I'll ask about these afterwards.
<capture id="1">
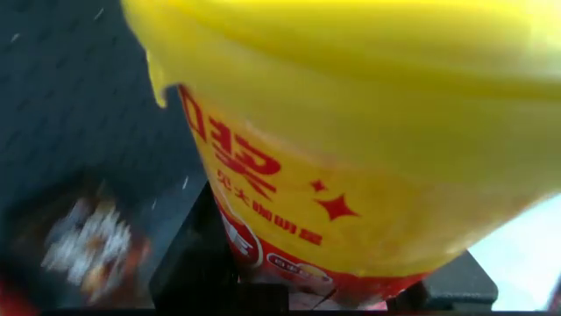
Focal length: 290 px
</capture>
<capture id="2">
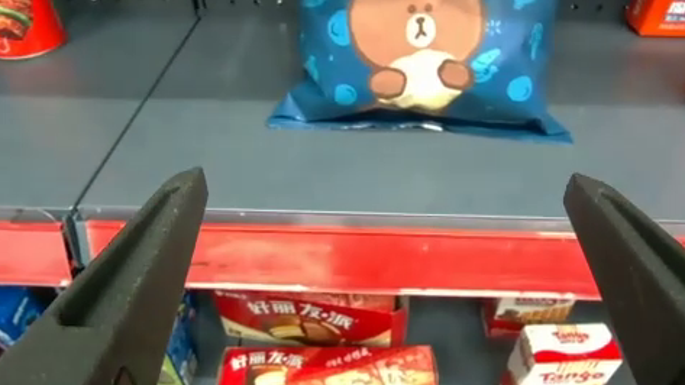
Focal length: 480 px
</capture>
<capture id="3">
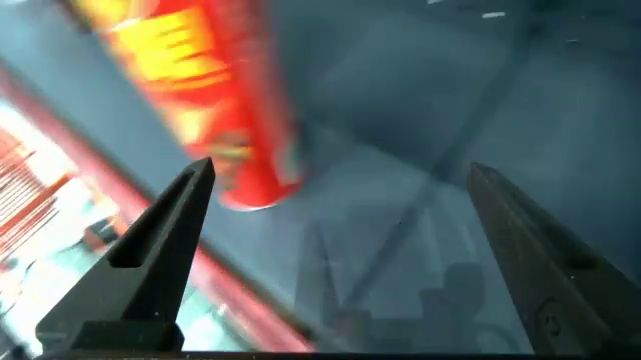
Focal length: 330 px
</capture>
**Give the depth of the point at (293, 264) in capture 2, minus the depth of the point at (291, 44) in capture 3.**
-5.8 cm

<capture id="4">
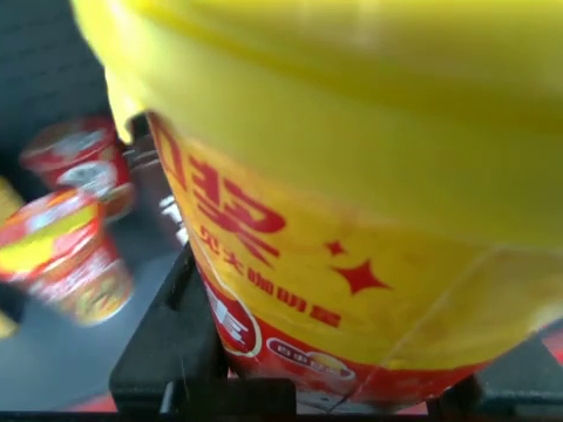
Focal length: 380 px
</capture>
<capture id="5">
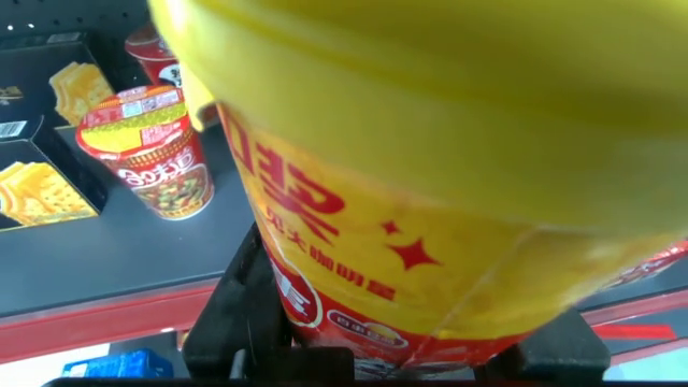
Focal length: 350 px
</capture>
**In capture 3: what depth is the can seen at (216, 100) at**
Approx. 14.4 cm

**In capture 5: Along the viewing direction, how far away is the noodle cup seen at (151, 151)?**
Approx. 26.8 cm

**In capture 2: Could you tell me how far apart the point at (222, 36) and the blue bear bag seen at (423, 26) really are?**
Approx. 23.1 cm

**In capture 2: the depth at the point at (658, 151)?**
Approx. 31.8 cm

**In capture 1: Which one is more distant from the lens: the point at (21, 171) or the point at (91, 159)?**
The point at (91, 159)

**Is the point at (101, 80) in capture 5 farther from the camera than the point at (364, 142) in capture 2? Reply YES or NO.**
YES

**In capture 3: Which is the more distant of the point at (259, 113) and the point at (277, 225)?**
The point at (277, 225)

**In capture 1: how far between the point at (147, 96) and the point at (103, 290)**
Approx. 25.6 cm

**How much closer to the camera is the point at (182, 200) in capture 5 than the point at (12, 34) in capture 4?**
5.2 cm

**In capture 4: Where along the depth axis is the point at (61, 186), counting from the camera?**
Approx. 40.5 cm

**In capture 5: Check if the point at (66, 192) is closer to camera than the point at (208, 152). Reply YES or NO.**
YES

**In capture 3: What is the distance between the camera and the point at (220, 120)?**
Approx. 15.4 cm

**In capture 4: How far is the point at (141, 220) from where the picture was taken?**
Approx. 46.1 cm

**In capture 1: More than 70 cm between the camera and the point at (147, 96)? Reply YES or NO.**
NO

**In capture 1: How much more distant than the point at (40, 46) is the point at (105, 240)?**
Approx. 8.5 cm

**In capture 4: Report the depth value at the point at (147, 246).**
Approx. 43.2 cm

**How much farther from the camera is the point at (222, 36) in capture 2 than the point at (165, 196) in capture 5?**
14.7 cm

